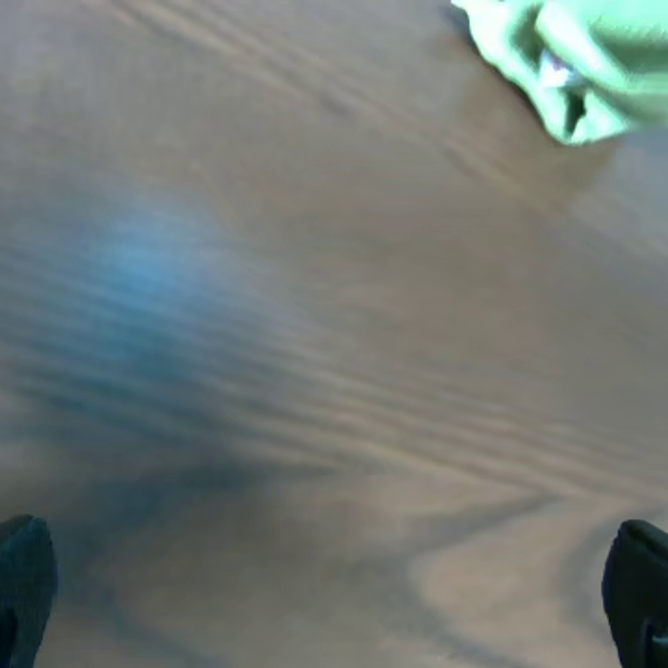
Could you work out how far sideways the hand must move to line up with the cloth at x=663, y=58? I need it in cm. Return JSON. Count right as positive.

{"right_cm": 19.6}

Operator here: in the gripper camera, should I jog up or down to aim at the cloth? Return JSON.

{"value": "up"}

how far ahead along the gripper direction is the cloth
I need it in cm. Return JSON.

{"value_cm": 31.0}

